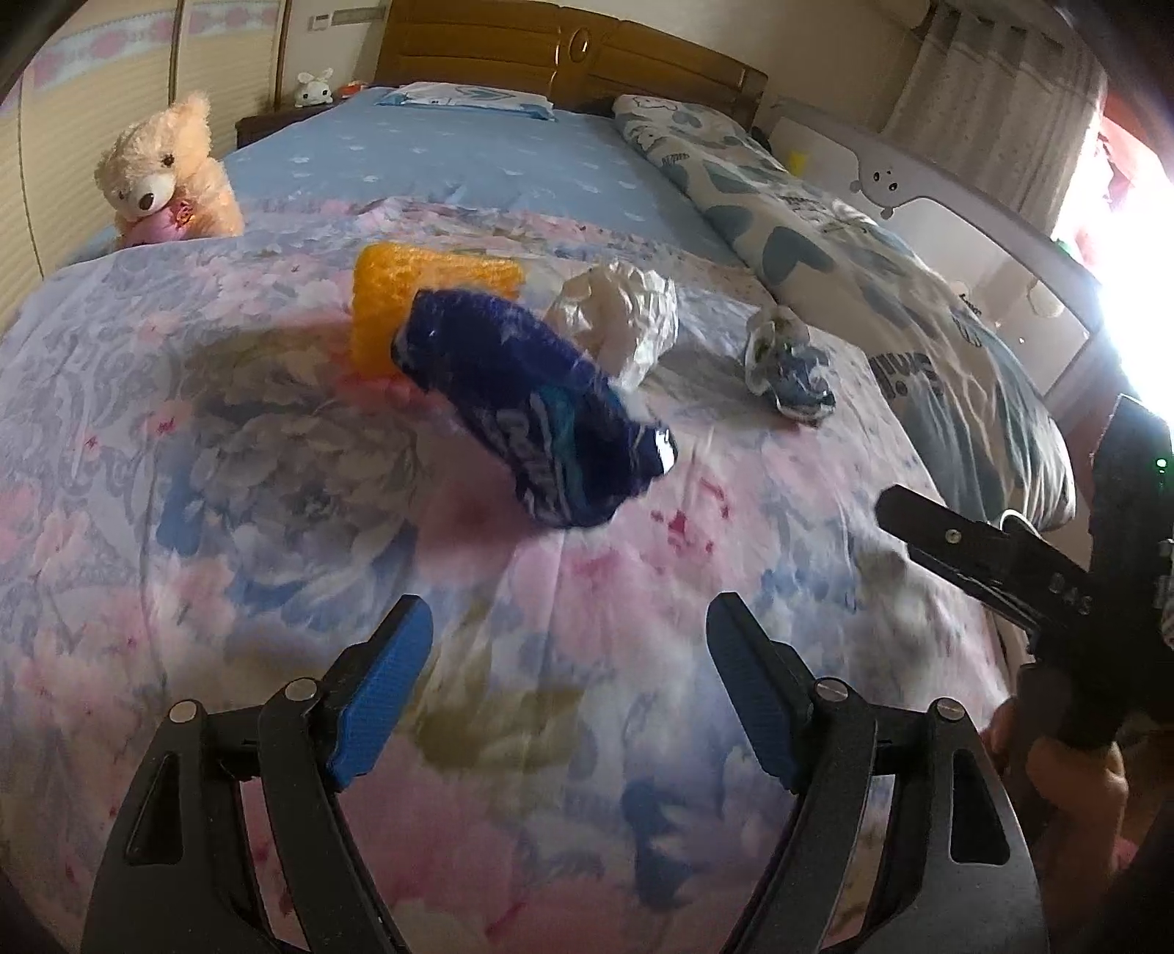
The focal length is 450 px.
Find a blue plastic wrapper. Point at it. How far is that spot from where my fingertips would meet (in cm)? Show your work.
Where the fingertips would meet: pixel (563, 599), depth ≈ 13.1 cm
Blue plastic wrapper: pixel (519, 385), depth ≈ 13.9 cm
Forward = object depth − fingertip depth = 13.9 − 13.1 = 0.8 cm
Right of the fingertips ≈ -1.4 cm
Down from the fingertips ≈ -6.5 cm
Total distance = √(forward² + right² + down²) = √(0.8² + (-1.4)² + (-6.5)²) = 6.7 cm
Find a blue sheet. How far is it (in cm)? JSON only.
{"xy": [572, 166], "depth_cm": 84.0}
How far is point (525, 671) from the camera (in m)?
0.135
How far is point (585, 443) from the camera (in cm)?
13.8
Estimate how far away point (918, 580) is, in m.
0.197
